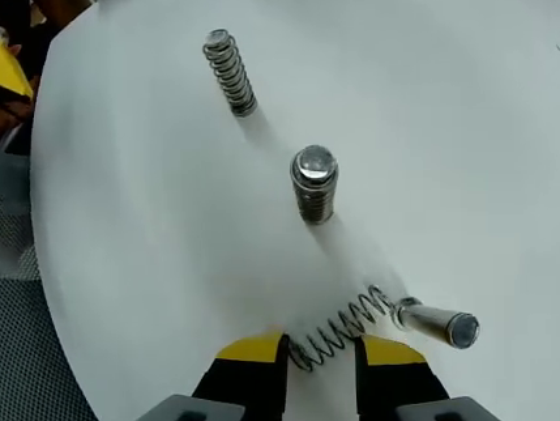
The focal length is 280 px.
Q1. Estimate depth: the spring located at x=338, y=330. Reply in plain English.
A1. Roughly 0.121 m from the viewpoint.

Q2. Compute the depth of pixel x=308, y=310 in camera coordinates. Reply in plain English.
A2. I'd estimate 0.126 m.

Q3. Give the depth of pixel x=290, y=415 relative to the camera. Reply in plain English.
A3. The depth is 0.113 m.

